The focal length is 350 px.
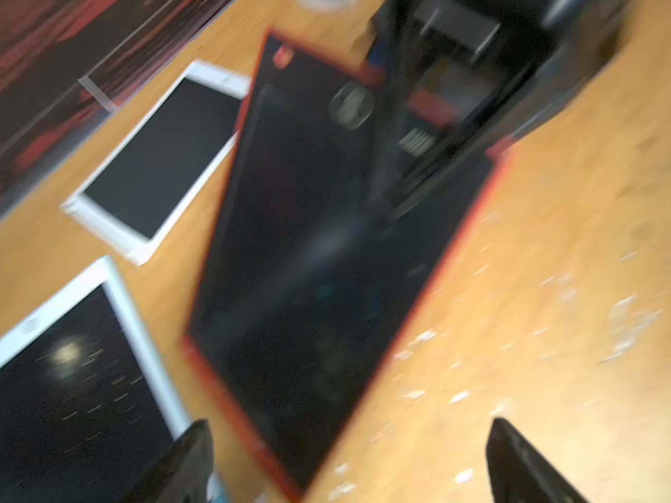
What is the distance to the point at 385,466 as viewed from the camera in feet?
0.876

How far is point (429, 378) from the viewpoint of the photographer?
28.4 centimetres

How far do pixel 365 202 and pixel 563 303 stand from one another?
8.55 inches

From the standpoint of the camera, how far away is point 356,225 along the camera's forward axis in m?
0.173

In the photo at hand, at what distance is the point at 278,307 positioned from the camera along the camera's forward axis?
22.6 cm

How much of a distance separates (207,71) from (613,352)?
0.531m

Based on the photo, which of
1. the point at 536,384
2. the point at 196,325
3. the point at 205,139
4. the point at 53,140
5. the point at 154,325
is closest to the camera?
the point at 536,384

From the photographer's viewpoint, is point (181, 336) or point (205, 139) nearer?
point (181, 336)

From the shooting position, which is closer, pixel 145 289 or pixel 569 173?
pixel 569 173

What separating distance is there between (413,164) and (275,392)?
0.550 ft

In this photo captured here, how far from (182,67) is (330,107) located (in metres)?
0.414

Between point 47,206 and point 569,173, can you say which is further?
point 47,206

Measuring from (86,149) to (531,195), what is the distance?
532 millimetres

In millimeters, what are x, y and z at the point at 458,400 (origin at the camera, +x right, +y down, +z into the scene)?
(94, 107, 275)

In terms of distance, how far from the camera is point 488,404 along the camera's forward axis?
0.887ft

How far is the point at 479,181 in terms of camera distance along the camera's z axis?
0.447 ft

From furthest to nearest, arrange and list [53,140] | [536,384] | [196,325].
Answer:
[53,140]
[196,325]
[536,384]

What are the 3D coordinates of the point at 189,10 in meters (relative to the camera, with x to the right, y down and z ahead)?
(-0.228, -0.354, 0.537)

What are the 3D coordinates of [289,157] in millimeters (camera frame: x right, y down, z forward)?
(-26, -51, 200)

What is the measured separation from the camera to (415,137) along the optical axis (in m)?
0.130

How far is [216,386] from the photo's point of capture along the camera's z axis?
30.8cm

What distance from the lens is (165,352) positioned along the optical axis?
1.084ft

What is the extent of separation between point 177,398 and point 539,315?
0.312 metres
